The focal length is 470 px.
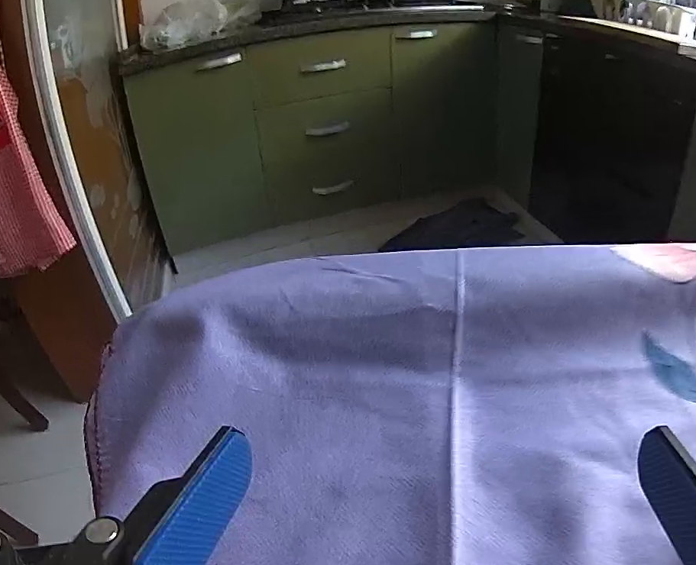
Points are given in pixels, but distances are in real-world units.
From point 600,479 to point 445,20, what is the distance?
1619 mm

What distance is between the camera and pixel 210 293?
268mm

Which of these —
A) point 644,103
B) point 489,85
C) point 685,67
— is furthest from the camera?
point 489,85

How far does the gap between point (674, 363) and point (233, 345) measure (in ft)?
0.800

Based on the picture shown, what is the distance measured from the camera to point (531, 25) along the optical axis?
4.148 ft

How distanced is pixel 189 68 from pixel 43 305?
0.826m

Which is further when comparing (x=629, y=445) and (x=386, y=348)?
(x=386, y=348)

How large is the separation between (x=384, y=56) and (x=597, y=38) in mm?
707

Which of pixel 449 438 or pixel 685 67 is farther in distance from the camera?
pixel 685 67

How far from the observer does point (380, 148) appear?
1634mm

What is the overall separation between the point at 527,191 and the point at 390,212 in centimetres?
51.8

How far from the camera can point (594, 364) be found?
22.2 centimetres

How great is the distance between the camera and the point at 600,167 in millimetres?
1178

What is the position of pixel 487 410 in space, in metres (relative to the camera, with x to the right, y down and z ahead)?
(0.065, 0.061, 0.211)

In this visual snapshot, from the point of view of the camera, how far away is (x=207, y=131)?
146.2cm

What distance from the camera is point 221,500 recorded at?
0.326 feet

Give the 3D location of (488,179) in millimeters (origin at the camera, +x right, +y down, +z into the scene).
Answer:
(551, -420, 1792)

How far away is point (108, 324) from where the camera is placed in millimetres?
1094

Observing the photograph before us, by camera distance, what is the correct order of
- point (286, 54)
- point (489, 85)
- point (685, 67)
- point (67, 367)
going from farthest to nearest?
point (489, 85) > point (286, 54) > point (67, 367) > point (685, 67)

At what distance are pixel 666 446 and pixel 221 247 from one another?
174.4 centimetres

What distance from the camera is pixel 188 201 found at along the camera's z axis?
62.19 inches

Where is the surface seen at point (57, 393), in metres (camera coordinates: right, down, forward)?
(-0.959, 0.333, 1.281)

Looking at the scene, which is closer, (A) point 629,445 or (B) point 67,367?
(A) point 629,445
